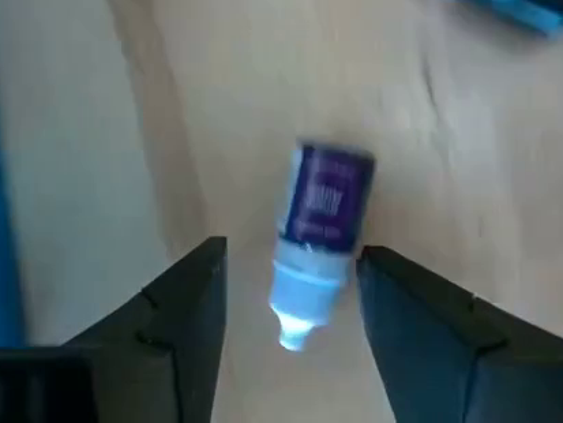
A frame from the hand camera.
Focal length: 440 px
End effector frame, image vertical: up or down toward the bottle located at column 331, row 168? Format: JSON
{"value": "up"}
How far do I need to slide sideways to line up with the bottle located at column 331, row 168, in millimetres? No need to be exact. Format: JSON Positive means right.
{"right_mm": 7}
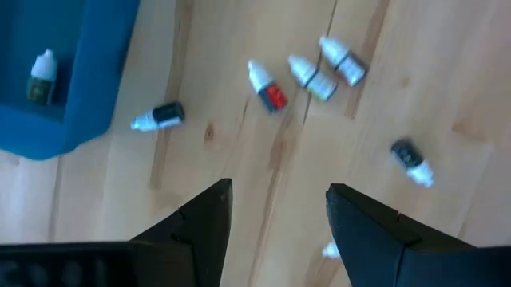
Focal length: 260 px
End effector frame, image vertical: up or down toward the white cap located at column 334, row 49? Format: JSON
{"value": "up"}
How far do I need to slide sideways to line up with the white cap located at column 334, row 49, in millimetres? No need to be exact. Format: JSON Positive means right.
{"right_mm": 53}
